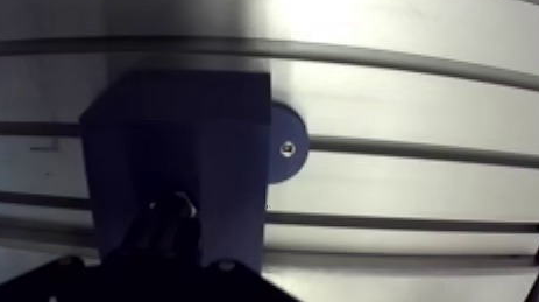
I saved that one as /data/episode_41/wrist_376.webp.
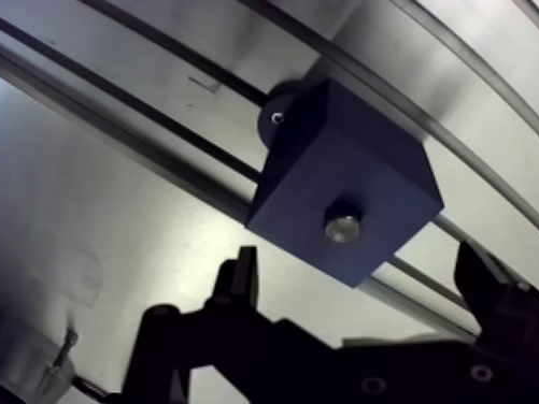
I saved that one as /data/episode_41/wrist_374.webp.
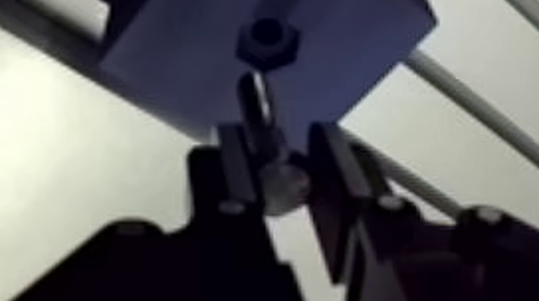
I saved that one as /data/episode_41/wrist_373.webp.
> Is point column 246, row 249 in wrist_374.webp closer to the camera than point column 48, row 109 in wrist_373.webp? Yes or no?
yes
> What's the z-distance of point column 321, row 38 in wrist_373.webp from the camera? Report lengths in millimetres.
223 mm
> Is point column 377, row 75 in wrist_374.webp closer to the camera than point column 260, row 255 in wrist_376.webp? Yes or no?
no
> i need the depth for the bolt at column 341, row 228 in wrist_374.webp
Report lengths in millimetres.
197 mm
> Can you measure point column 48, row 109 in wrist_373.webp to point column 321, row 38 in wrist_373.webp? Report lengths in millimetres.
138 mm
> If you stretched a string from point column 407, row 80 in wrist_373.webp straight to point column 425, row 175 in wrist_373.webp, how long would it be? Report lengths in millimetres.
57 mm
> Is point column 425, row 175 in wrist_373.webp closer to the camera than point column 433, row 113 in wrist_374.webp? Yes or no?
no
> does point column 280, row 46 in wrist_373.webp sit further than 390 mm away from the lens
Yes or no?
no
